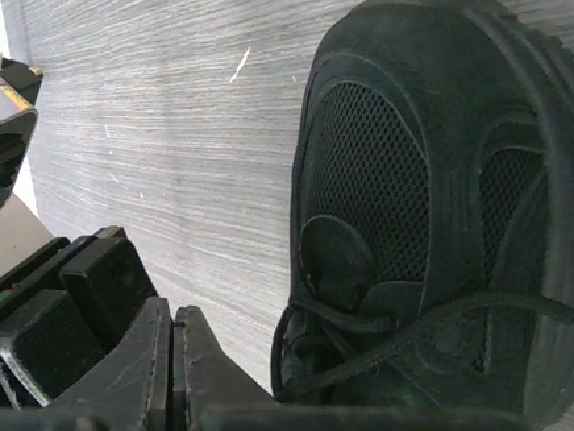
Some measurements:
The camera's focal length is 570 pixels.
> Depth-wise, the spot at 24,145 or the spot at 273,24: which comes first? Reply in plain English.
The spot at 24,145 is in front.
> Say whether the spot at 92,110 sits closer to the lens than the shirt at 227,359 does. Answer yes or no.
I don't see any shirt in this image.
> At which pixel can you see a shoe, and how far away, in meters?
452,194, 0.16 metres
